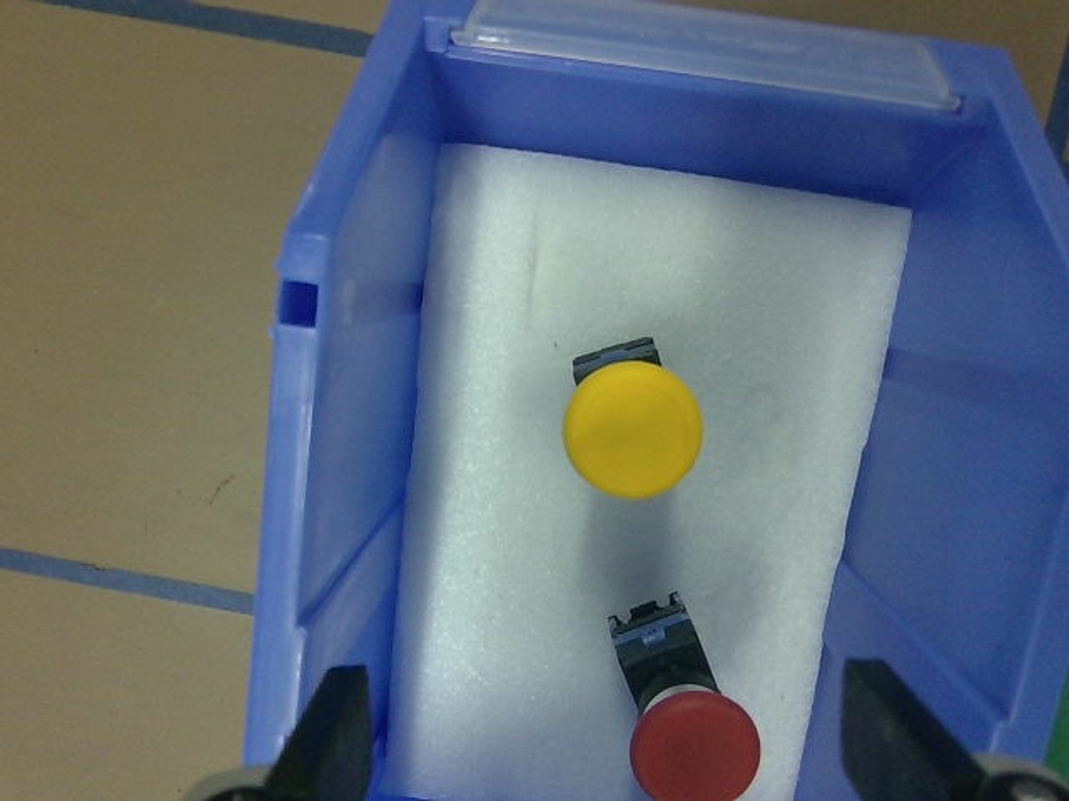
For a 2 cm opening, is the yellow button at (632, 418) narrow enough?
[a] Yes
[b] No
[b]
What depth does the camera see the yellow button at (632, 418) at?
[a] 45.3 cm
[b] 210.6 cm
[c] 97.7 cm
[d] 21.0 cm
[d]
